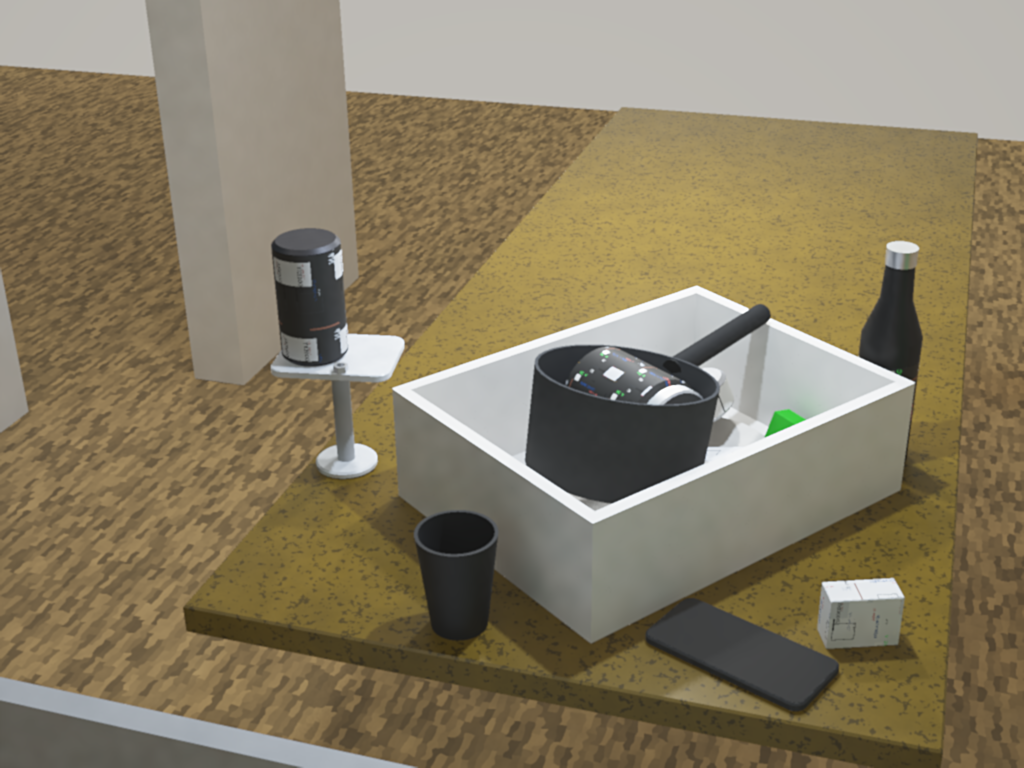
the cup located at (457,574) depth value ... 1.13 m
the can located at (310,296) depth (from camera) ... 1.31 m
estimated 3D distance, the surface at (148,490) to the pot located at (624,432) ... 2.19 m
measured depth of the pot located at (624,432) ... 1.18 m
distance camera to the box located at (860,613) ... 1.14 m
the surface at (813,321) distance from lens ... 1.73 m
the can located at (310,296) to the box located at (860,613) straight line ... 0.58 m
